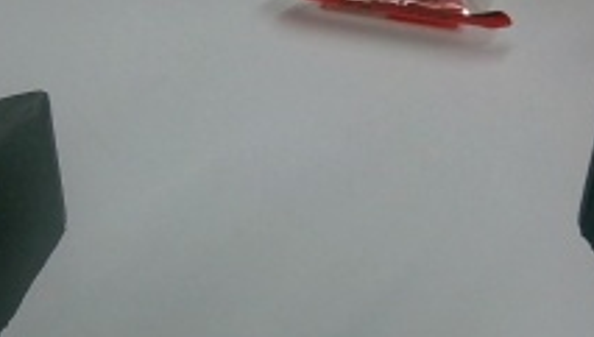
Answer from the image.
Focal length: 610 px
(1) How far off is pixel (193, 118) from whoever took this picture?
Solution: 10.4 inches
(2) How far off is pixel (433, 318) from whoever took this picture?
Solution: 8.5 inches
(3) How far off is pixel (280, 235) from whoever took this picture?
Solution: 9.1 inches
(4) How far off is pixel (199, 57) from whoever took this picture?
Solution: 11.3 inches
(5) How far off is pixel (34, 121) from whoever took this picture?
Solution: 3.3 inches
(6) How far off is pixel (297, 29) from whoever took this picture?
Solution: 12.0 inches
